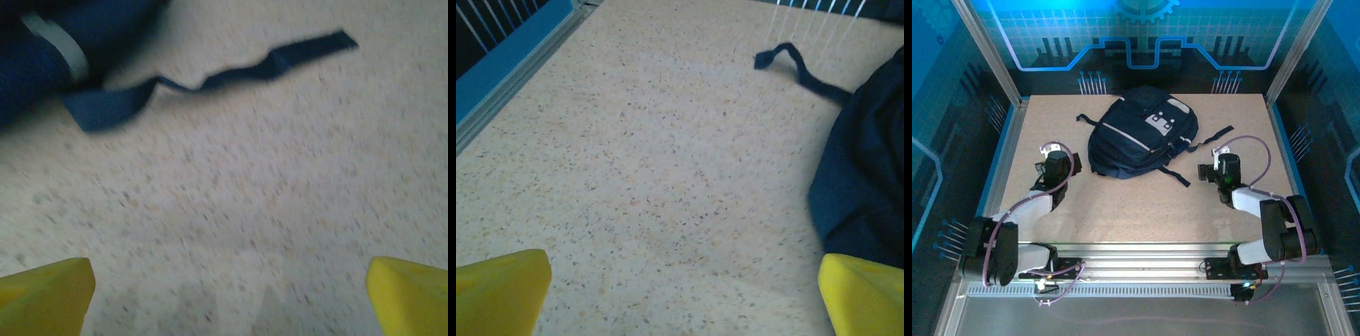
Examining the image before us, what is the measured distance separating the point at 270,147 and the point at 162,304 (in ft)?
0.378

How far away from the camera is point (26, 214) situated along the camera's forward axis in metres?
0.147

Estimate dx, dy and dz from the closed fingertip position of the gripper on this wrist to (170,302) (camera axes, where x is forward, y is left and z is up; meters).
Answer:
(0.043, 0.029, -0.031)

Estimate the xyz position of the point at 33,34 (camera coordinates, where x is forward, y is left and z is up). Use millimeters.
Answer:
(146, 103, 73)

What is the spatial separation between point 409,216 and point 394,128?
2.80 inches

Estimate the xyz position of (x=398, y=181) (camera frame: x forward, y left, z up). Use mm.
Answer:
(186, -119, -7)

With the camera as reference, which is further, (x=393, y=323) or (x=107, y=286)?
(x=107, y=286)

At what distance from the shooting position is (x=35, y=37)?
0.146 metres

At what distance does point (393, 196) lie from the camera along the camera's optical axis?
0.592 ft

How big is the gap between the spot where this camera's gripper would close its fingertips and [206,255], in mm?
58

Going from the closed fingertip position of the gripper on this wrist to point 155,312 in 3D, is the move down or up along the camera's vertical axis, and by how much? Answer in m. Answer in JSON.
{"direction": "down", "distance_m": 0.035}

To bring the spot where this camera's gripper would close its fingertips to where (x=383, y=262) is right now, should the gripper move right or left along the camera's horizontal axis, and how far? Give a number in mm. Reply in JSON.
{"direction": "right", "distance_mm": 48}

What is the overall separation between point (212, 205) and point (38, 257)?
0.094m

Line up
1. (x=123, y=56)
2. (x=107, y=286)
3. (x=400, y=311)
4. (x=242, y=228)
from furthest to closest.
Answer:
(x=123, y=56)
(x=242, y=228)
(x=107, y=286)
(x=400, y=311)

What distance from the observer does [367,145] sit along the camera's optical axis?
0.647 ft

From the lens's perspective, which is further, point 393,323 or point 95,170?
point 95,170

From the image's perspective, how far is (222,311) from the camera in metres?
0.137

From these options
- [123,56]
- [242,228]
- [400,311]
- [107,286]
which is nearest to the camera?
[400,311]

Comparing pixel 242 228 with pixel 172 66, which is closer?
pixel 242 228

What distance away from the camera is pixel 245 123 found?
193 mm

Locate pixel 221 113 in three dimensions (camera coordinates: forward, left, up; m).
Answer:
(0.195, 0.002, 0.041)

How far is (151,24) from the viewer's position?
232mm

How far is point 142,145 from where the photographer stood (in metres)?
0.175

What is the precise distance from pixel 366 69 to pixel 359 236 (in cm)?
15.4

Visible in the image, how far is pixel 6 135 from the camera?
167 millimetres

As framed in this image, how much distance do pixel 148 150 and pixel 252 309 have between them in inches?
4.33

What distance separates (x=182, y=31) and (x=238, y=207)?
0.163 metres
